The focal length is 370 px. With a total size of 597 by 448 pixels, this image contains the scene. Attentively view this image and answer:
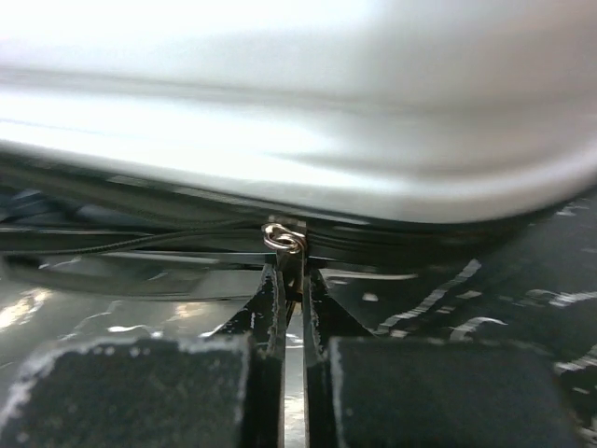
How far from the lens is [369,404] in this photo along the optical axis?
4.4 centimetres

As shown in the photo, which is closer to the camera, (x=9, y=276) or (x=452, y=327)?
(x=452, y=327)

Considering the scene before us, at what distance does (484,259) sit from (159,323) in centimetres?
21.9

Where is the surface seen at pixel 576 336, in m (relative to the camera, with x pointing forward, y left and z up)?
(0.197, -0.149, -0.059)

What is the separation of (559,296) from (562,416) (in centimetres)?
21.2

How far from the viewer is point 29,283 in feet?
0.956

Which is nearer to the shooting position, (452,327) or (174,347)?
(174,347)

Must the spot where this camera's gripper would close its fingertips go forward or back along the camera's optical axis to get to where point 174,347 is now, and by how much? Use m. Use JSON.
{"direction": "back", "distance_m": 0.115}

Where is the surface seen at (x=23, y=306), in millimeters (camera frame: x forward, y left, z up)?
(289, 223, -63)

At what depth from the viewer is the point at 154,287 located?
267 millimetres

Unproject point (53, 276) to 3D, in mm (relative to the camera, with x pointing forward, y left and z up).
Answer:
(288, 198, -39)

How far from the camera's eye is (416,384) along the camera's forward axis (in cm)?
3.9

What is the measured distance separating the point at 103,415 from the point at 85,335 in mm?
286

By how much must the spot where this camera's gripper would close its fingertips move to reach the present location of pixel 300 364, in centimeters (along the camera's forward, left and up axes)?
(7.8, -0.1, -6.6)

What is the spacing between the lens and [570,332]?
0.198m

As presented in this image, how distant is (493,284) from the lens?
21.2 cm

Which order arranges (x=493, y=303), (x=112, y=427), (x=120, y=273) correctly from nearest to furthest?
(x=112, y=427) < (x=493, y=303) < (x=120, y=273)

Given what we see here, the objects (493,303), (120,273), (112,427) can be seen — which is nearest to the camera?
(112,427)

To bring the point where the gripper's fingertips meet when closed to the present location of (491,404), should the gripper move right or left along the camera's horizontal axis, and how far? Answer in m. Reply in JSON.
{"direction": "right", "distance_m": 0.018}

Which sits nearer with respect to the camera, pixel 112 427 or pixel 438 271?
pixel 112 427

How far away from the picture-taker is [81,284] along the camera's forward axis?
0.281 metres

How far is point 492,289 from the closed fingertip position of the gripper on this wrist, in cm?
13.0

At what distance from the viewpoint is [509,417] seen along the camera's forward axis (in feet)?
0.101

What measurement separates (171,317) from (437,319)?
0.177 metres

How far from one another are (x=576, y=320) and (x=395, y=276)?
100 mm

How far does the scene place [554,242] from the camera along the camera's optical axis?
0.209 meters
